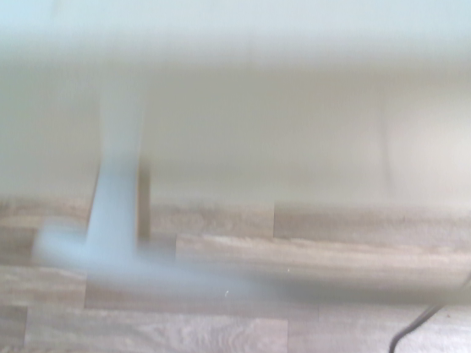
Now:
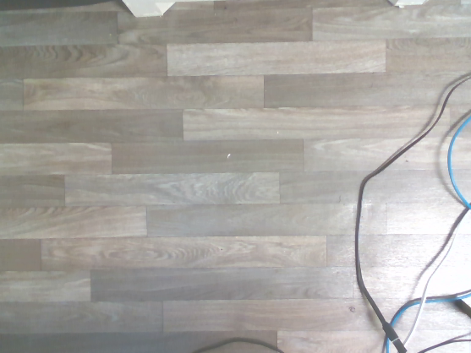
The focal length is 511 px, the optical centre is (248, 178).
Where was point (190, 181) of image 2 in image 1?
[177, 325]
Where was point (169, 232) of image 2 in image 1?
out of view
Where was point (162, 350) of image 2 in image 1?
out of view
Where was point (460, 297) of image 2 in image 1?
out of view
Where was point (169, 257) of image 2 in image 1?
out of view
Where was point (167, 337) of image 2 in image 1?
out of view
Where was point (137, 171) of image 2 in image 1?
[114, 308]
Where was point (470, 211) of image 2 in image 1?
out of view
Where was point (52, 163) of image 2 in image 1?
[16, 291]
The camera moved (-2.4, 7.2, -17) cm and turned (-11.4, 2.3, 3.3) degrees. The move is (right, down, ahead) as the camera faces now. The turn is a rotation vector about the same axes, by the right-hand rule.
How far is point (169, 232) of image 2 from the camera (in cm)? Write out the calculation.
Same point in image 1: out of view, so can't triangulate
Estimated depth: about 107.1 cm
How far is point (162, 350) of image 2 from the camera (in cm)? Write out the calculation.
Same point in image 1: out of view, so can't triangulate
Estimated depth: about 108.5 cm
